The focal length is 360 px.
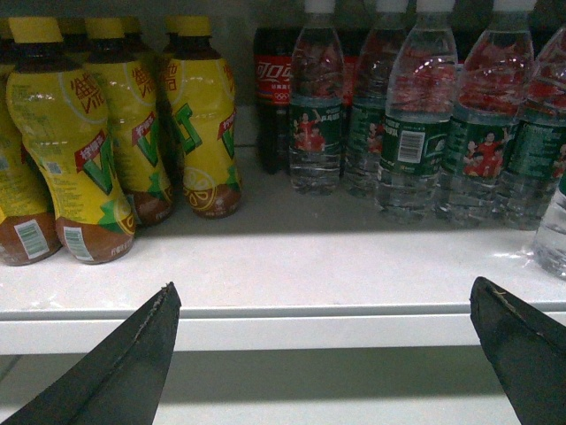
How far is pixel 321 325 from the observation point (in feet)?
0.953

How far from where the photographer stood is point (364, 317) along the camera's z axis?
0.290 meters

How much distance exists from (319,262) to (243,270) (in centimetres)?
7.3

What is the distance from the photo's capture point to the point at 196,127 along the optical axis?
34.8cm

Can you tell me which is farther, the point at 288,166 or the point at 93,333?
the point at 288,166

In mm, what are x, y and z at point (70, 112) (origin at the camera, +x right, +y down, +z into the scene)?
(-165, -83, 264)

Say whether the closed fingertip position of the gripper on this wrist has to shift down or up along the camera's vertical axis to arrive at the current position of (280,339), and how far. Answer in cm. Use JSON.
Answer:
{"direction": "down", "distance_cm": 7.3}

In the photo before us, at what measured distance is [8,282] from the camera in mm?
314

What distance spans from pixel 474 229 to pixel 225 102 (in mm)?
298

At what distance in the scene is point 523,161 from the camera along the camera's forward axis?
35.8cm

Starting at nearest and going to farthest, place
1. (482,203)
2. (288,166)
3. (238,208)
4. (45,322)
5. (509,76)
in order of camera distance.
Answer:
(45,322)
(509,76)
(482,203)
(238,208)
(288,166)

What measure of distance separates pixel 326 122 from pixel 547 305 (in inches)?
10.98

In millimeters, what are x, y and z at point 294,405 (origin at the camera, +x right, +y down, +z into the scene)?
(6, 246, 477)

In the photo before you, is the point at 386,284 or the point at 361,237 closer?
the point at 386,284

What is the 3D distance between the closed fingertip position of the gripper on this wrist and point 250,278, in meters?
0.230

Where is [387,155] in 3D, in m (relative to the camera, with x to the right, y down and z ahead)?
(0.102, -0.072, 0.375)

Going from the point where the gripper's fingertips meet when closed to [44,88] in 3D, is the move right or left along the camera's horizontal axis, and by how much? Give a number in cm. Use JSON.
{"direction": "left", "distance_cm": 18.5}

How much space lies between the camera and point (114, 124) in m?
0.324

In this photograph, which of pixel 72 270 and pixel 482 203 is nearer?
pixel 72 270

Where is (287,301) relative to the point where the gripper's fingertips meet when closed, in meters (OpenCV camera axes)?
(-0.011, 0.043, 0.199)

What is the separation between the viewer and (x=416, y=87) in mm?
332

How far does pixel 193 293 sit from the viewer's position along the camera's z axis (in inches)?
12.08

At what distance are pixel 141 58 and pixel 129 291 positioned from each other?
0.217 metres

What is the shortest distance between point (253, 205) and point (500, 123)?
27.6 cm

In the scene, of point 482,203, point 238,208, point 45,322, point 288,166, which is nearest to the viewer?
point 45,322

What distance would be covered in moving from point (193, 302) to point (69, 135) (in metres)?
0.162

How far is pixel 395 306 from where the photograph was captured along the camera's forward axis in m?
0.295
